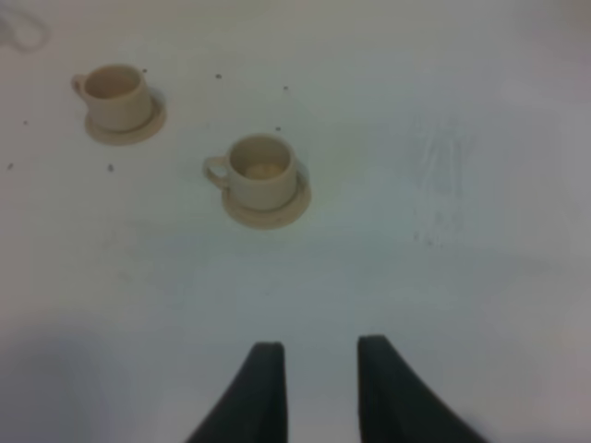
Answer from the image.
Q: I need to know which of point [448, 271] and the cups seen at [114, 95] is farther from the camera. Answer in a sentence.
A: Given point [448, 271] and the cups seen at [114, 95], the farther one from the lens is the cups seen at [114, 95].
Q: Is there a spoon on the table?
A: No, there is no spoon in view.
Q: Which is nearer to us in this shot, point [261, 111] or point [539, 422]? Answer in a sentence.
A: Between point [539, 422] and point [261, 111], the nearer to the camera turns out to be point [539, 422].
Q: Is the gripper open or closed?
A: The gripper is open, with a gap between its fingers.
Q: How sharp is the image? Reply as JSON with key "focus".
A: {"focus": "slightly blurry"}
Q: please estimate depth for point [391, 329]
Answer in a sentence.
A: In camera coordinates, point [391, 329] has a depth of 40.4 centimeters.
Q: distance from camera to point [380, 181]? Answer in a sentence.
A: Relative to the camera, point [380, 181] sits at a depth of 49.7 centimeters.
